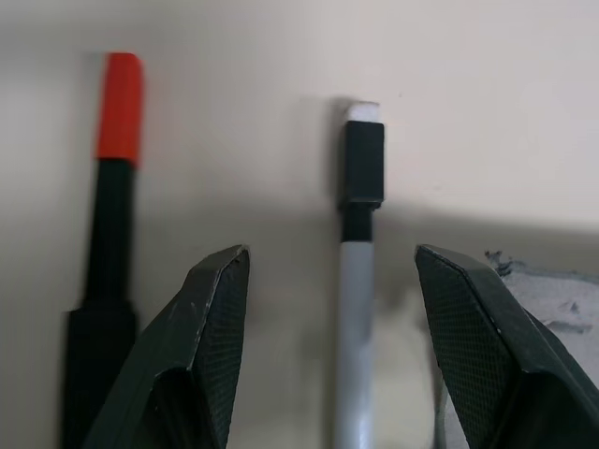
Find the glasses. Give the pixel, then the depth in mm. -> not in frame
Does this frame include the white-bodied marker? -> yes
